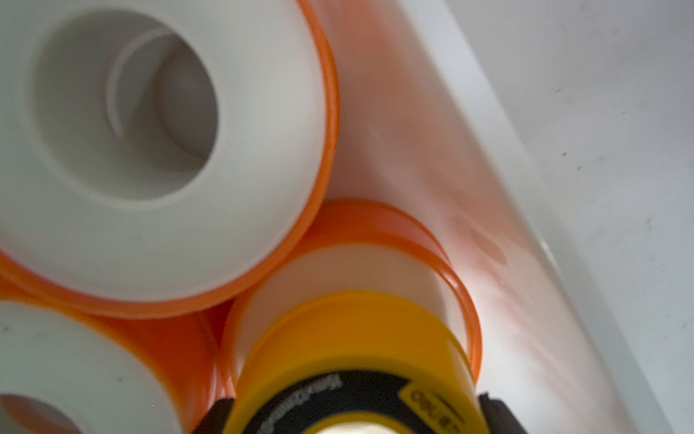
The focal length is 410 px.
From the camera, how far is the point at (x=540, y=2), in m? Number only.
0.115

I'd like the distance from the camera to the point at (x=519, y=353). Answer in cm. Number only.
14.3

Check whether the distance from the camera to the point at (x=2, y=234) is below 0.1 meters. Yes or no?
yes

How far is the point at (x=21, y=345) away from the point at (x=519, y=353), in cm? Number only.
13.6

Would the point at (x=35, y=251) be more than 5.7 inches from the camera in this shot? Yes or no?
no

